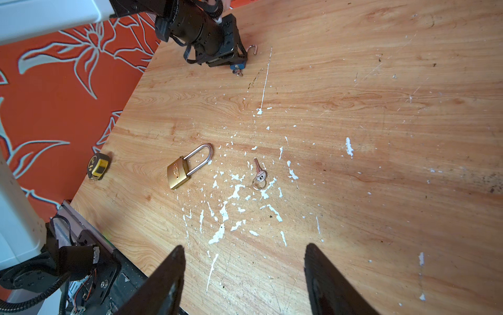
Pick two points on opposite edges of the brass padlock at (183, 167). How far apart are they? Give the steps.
Real size ≈ 11.5 cm
Edges: (168, 181), (211, 146)
Size in the image = sqrt((211 - 168)^2 + (181 - 146)^2) = 55 px
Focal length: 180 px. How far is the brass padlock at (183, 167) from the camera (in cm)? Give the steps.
Distance from the camera = focal length * real size / size in the image = 180 * 11.5 / 55 = 37.6 cm
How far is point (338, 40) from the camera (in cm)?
34.3
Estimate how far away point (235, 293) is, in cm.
25.3
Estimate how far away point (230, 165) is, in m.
0.343
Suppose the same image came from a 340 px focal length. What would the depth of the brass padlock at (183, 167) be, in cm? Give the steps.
Distance from the camera = focal length * real size / size in the image = 340 * 11.5 / 55 = 71.1 cm
